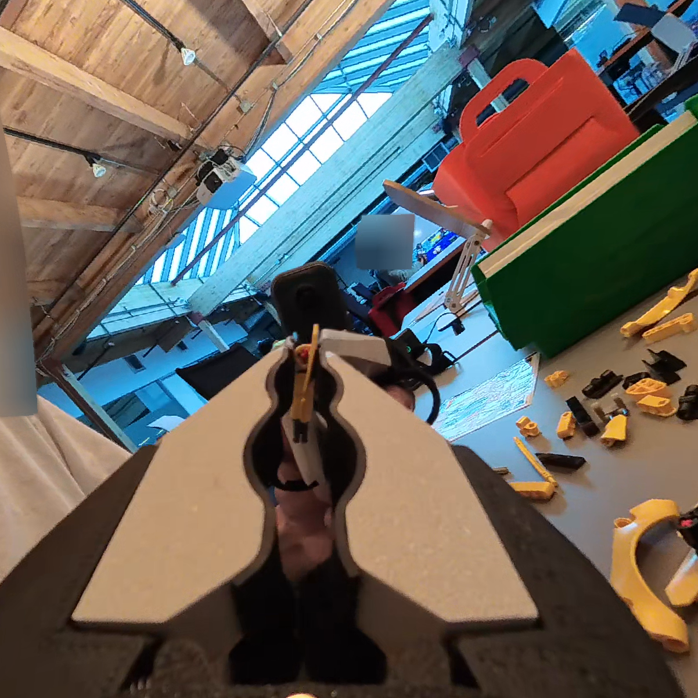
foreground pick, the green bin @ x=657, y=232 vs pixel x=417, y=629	pixel x=417, y=629
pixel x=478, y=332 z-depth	77.7 centimeters
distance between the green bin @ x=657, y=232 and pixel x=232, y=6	490.1 centimeters
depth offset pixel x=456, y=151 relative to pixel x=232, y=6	-328.9 centimeters
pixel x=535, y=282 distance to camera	45.5 centimeters
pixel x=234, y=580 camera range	6.3 centimeters
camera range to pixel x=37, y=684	4.9 centimeters
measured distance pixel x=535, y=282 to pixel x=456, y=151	63.1 centimeters
